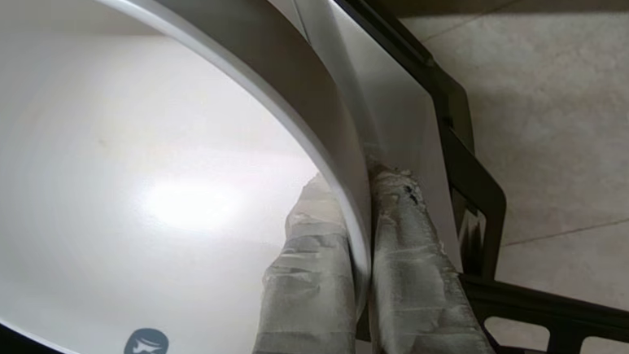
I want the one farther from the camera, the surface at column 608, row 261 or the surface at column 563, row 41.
surface at column 608, row 261
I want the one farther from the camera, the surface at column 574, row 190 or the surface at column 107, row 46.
surface at column 574, row 190
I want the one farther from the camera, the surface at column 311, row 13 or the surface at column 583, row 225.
surface at column 583, row 225
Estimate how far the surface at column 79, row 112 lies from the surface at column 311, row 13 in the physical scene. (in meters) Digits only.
0.365
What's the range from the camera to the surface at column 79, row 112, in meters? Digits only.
0.144
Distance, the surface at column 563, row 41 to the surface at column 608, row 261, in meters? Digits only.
0.337
